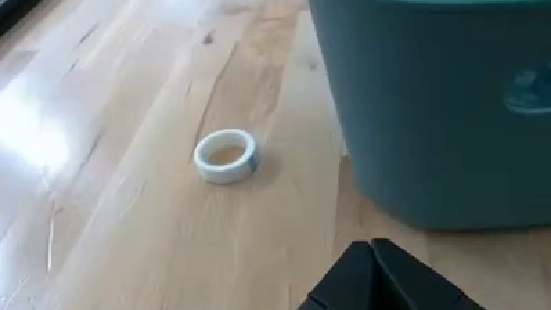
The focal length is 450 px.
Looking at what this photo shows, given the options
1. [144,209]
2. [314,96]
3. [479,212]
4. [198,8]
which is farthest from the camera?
[198,8]

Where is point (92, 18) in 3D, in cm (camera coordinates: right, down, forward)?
(-17.1, -12.8, 45.5)

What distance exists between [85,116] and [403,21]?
26.4cm

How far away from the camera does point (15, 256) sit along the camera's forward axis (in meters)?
0.247

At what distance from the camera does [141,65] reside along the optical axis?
0.372 meters

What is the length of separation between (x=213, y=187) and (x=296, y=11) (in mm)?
209

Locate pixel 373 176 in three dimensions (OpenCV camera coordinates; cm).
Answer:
(4.4, 1.0, 19.6)

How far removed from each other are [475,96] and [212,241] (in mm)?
145

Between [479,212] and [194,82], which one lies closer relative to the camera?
[479,212]

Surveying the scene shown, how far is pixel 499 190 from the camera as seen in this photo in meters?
0.176

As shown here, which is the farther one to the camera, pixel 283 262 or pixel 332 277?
pixel 283 262

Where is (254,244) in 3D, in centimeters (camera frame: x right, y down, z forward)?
(-1.0, 4.4, 22.3)

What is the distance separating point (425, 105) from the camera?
149mm

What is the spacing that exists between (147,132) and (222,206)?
9.3 cm

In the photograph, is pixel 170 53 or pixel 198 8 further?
pixel 198 8

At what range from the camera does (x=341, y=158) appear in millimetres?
256

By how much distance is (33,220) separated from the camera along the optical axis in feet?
0.866

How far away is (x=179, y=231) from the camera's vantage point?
0.238m

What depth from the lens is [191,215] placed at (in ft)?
0.804

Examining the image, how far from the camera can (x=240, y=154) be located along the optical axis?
271mm

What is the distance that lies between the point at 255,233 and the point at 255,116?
3.74 inches

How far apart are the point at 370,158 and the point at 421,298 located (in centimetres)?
12.2

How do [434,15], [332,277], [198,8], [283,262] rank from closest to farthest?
1. [332,277]
2. [434,15]
3. [283,262]
4. [198,8]
